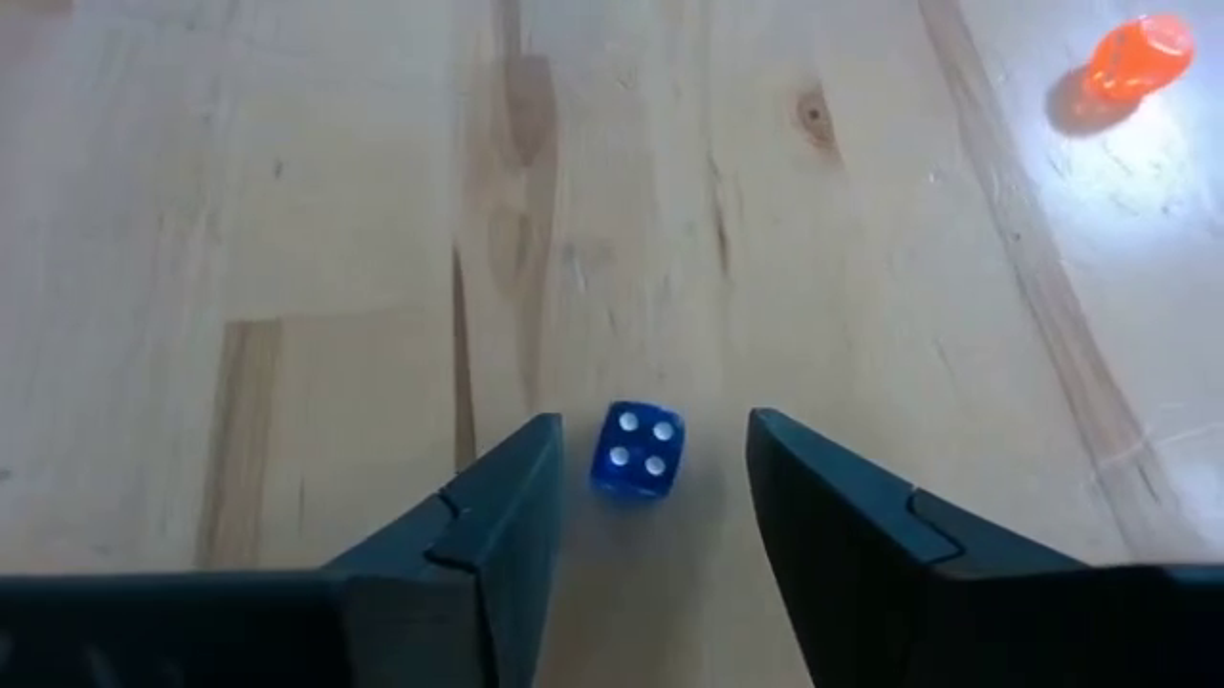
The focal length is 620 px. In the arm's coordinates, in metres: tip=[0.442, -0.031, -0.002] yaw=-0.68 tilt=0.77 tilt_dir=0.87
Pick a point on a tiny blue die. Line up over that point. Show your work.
Tiny blue die: at (635, 451)
Where the gripper would land: (669, 447)
Error right in the picture ≈ -0.007 m
Error up in the picture ≈ -0.003 m
Picture right, in the arm's axes = (cos(yaw), sin(yaw)) = (cos(-0.68), sin(-0.68)) = (0.778, -0.629)
Picture up, in the arm's axes = (-sin(yaw), cos(yaw)) = (0.629, 0.778)
Move = error right × picture right + error up × picture up = -0.007 × (0.778, -0.629) + (-0.003) × (0.629, 0.778) = (-0.007, 0.002) m
Target = tip + move = (0.442, -0.031) + (-0.007, 0.002) = (0.435, -0.029) m
Distance to move = √((-0.007)² + 0.002²) = 0.007 m
Lined up before the move (within 0.02 m)? 0.007 < 0.02, so yes
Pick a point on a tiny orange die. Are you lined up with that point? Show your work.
Tiny orange die: at (1138, 56)
Where the gripper would land: (669, 447)
Error right in the picture ≈ 0.115 m
Error up in the picture ≈ 0.094 m
Picture right, in the arm's axes = (cos(yaw), sin(yaw)) = (cos(-0.68), sin(-0.68)) = (0.778, -0.629)
Picture up, in the arm's axes = (-sin(yaw), cos(yaw)) = (0.629, 0.778)
Move = error right × picture right + error up × picture up = 0.115 × (0.778, -0.629) + 0.094 × (0.629, 0.778) = (0.149, 0.001) m
Target = tip + move = (0.442, -0.031) + (0.149, 0.001) = (0.591, -0.030) m
Distance to move = √(0.149² + 0.001²) = 0.149 m
Lined up (within 0.02 m)? 0.149 ≥ 0.02, so no
